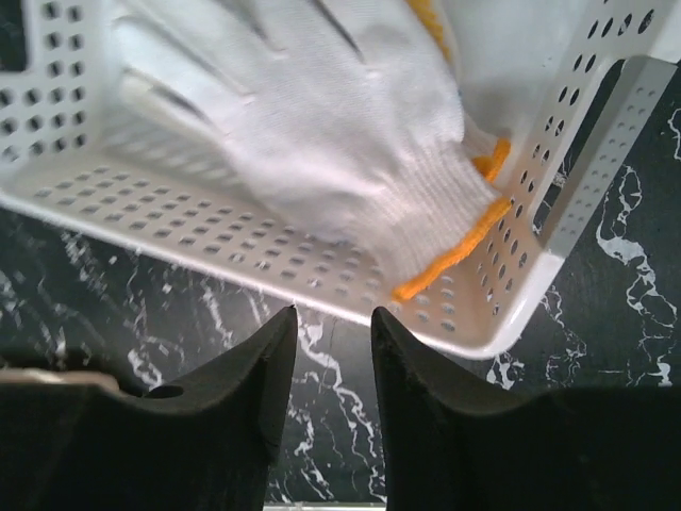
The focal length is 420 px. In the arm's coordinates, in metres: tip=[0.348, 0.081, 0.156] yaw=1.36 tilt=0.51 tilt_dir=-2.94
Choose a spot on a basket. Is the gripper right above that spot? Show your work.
Basket: at (86, 167)
Where the gripper would land: (371, 233)
Error right in the picture ≈ -0.190 m
Error up in the picture ≈ 0.025 m
Picture right, in the arm's axes = (cos(yaw), sin(yaw)) = (cos(1.36), sin(1.36)) = (0.209, 0.978)
Picture up, in the arm's axes = (-sin(yaw), cos(yaw)) = (-0.978, 0.209)
Move = error right × picture right + error up × picture up = -0.190 × (0.209, 0.978) + 0.025 × (-0.978, 0.209) = (-0.064, -0.181) m
Goal = tip + move = (0.348, 0.081) + (-0.064, -0.181) = (0.284, -0.100) m
Distance to move = √((-0.064)² + (-0.181)²) = 0.192 m
Lined up (within 0.02 m)? 0.192 ≥ 0.02, so no
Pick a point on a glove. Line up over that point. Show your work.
Glove: at (330, 98)
Where the gripper would land: (371, 233)
Error right in the picture ≈ -0.026 m
Error up in the picture ≈ 0.068 m
Picture right, in the arm's axes = (cos(yaw), sin(yaw)) = (cos(1.36), sin(1.36)) = (0.209, 0.978)
Picture up, in the arm's axes = (-sin(yaw), cos(yaw)) = (-0.978, 0.209)
Move = error right × picture right + error up × picture up = -0.026 × (0.209, 0.978) + 0.068 × (-0.978, 0.209) = (-0.072, -0.011) m
Goal = tip + move = (0.348, 0.081) + (-0.072, -0.011) = (0.276, 0.070) m
Distance to move = √((-0.072)² + (-0.011)²) = 0.073 m
Lined up before moving (within 0.02 m)? 0.073 ≥ 0.02, so no
